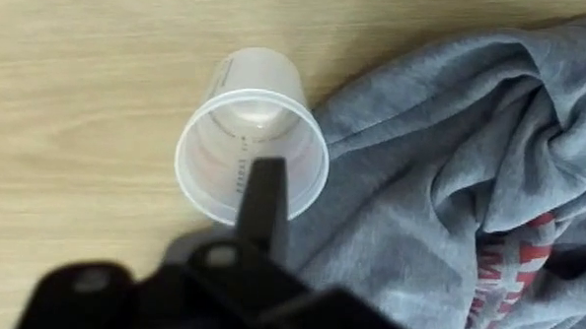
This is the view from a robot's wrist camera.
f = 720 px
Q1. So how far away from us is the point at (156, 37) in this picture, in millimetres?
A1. Its depth is about 516 mm.

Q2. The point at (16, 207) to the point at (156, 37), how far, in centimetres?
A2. I get 18.6 cm.

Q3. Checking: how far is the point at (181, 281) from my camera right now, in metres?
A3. It's roughly 0.116 m from the lens.

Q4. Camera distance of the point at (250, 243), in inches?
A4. It's 4.9 in away.

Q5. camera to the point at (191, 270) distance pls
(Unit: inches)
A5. Approximately 4.5 in.

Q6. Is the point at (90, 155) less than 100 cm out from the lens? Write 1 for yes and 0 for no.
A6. 1

